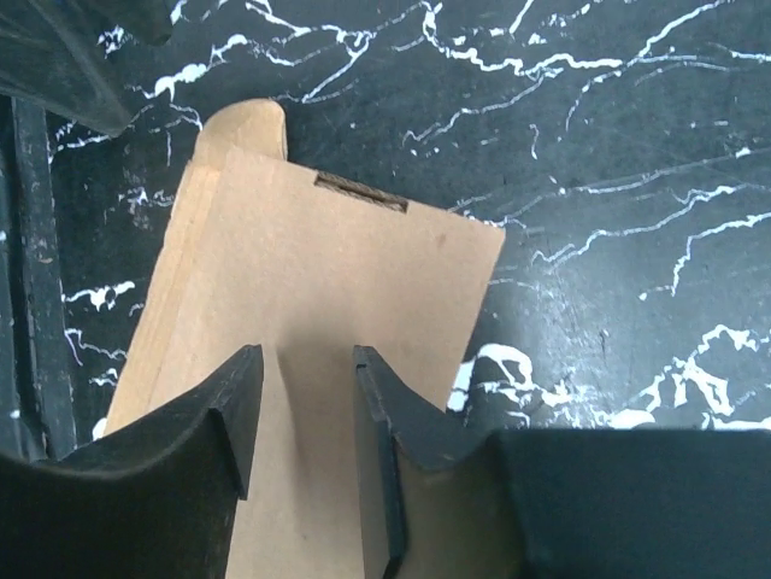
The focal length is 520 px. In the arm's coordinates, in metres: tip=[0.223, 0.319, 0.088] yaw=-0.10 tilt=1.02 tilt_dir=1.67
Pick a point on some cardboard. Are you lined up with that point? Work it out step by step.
Cardboard: at (321, 265)
Where the gripper would land, going straight down: (316, 356)
Offset right in the picture: about 0.001 m
Offset up in the picture: about 0.028 m
Picture right, in the arm's axes = (cos(yaw), sin(yaw)) = (cos(-0.10), sin(-0.10)) = (0.995, -0.100)
Picture up, in the arm's axes = (-sin(yaw), cos(yaw)) = (0.100, 0.995)
Move = offset right * picture right + offset up * picture up = 0.001 * (0.995, -0.100) + 0.028 * (0.100, 0.995) = (0.004, 0.028) m
Target = tip + move = (0.223, 0.319) + (0.004, 0.028) = (0.227, 0.347) m
Distance to move = sqrt(0.004^2 + 0.028^2) = 0.028 m
Lined up (within 0.02 m)? 0.028 >= 0.02, so no
